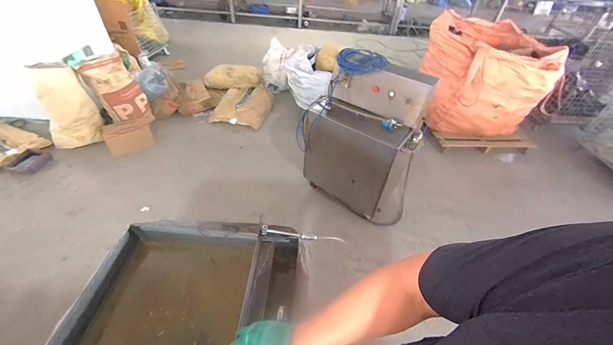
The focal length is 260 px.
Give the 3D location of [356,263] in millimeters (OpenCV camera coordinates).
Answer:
(339, 615, 1738)

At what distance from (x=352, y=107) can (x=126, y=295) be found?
1.44 m

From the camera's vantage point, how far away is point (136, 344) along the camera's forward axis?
76.0cm

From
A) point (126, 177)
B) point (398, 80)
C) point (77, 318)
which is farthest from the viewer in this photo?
point (126, 177)

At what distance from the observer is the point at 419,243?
5.892 feet

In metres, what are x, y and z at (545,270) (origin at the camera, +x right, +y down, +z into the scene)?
(0.194, 0.080, 0.209)

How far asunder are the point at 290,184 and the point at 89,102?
1842 millimetres

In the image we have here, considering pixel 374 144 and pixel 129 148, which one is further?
pixel 129 148

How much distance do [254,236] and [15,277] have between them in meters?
1.70

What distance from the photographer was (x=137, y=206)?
1934 millimetres

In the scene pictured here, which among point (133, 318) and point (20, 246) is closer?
point (133, 318)

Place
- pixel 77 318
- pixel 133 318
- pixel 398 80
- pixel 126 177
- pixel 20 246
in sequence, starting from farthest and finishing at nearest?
pixel 126 177 → pixel 20 246 → pixel 398 80 → pixel 133 318 → pixel 77 318

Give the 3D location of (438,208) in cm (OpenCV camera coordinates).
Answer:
(103.0, 28.0, 201.6)

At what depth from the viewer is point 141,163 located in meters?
2.32

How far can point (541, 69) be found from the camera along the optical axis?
6.793 feet

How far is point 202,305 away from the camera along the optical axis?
2.777ft

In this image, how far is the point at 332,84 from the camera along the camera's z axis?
1719mm

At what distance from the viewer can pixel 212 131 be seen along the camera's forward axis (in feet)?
8.80

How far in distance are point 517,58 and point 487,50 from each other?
0.23 meters

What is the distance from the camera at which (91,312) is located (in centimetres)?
73.1

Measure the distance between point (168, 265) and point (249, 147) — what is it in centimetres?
179.2

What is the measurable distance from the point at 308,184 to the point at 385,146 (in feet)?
2.78
